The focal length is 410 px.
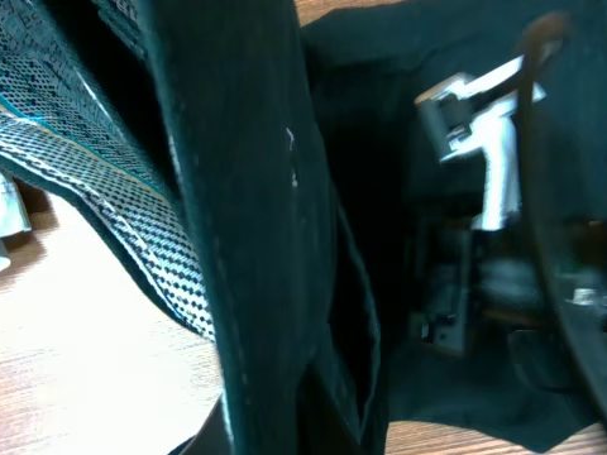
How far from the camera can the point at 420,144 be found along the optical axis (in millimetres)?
294

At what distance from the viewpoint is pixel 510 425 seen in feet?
0.97

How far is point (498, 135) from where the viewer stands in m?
0.19

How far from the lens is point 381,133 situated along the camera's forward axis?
0.29 metres

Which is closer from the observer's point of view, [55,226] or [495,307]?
[495,307]

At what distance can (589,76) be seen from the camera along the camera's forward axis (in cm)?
29.3

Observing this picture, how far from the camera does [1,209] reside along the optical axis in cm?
25.3

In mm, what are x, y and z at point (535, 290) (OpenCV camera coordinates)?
(103, 28, 188)

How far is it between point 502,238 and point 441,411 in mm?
158

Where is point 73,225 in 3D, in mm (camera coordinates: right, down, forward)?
(-164, -1, 282)

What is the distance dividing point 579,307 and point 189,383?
0.24 meters

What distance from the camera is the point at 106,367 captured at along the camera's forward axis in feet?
0.93

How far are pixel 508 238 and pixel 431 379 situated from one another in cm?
14.0

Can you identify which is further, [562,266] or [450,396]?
[450,396]

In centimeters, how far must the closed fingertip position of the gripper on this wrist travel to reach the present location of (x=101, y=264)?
23.3

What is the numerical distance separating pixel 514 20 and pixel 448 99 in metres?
0.15

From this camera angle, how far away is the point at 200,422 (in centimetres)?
28.8

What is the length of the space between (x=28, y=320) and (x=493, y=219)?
0.31 m

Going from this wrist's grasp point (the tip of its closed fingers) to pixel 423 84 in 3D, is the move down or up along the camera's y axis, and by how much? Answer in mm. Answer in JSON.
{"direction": "up", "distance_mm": 136}

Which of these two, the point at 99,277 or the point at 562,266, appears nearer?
the point at 562,266

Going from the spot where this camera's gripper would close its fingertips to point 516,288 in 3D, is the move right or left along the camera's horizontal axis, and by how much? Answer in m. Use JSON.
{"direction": "right", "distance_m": 0.103}

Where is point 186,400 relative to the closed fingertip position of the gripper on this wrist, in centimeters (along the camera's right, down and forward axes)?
(-7.7, 8.9, 19.3)

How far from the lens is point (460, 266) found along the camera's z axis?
0.646ft

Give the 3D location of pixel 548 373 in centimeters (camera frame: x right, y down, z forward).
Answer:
(17.2, 10.3, 29.6)

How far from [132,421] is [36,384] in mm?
75
